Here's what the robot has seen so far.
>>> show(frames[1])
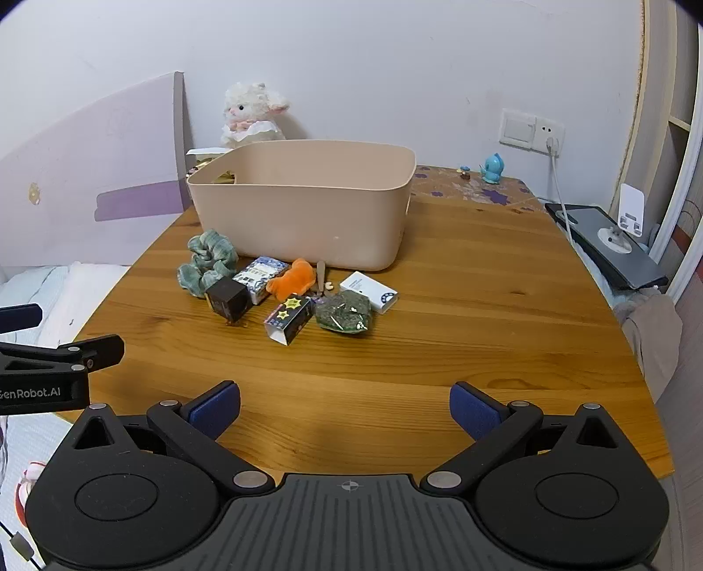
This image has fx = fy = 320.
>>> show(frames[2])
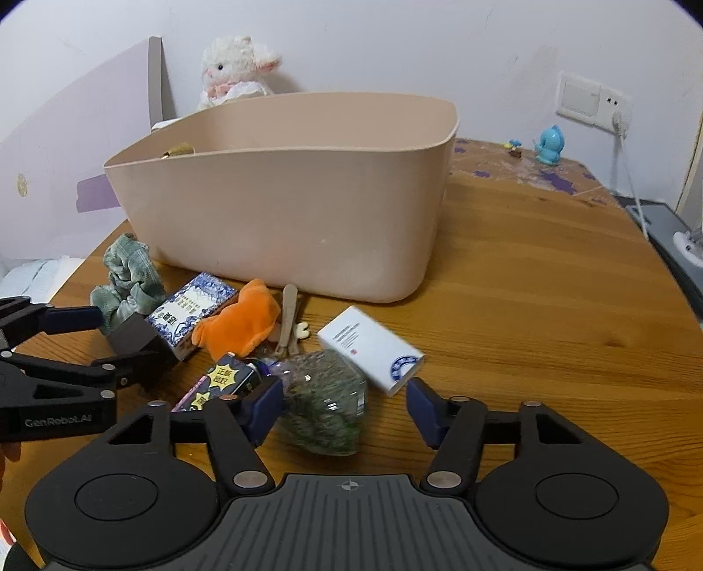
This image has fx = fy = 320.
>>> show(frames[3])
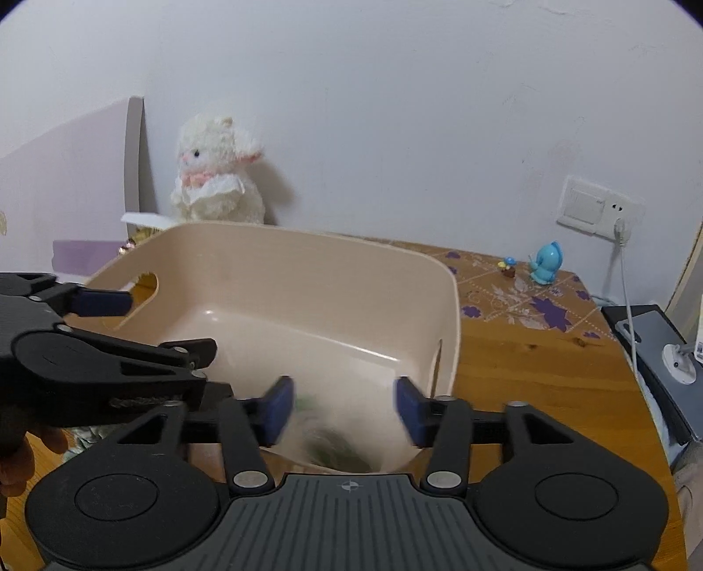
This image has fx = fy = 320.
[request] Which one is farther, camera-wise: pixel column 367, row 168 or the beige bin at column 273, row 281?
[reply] pixel column 367, row 168
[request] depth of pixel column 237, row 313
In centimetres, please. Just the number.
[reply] 37.2
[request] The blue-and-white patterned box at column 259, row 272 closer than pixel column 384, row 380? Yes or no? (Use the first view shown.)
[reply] no
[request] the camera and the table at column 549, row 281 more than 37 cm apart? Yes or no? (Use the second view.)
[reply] no
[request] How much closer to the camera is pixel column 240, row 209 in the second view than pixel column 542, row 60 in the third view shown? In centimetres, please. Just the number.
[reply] 13.4
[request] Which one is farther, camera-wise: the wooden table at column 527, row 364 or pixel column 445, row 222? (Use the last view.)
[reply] pixel column 445, row 222
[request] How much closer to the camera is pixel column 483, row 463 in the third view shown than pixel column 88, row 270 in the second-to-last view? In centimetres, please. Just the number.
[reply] 8.3
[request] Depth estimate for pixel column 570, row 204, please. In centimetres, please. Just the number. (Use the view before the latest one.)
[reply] 35.5
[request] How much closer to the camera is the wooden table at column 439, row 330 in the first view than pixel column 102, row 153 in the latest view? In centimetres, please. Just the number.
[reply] 12.9
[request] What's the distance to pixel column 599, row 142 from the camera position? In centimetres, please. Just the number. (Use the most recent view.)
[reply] 37.6
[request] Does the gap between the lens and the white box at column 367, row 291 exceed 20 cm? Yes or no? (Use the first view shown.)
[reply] yes
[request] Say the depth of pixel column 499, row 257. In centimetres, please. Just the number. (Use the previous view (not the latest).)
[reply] 27.5
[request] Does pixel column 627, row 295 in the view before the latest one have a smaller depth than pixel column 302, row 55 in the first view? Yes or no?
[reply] yes
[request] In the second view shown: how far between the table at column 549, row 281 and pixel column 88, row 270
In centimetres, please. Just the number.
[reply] 50.6
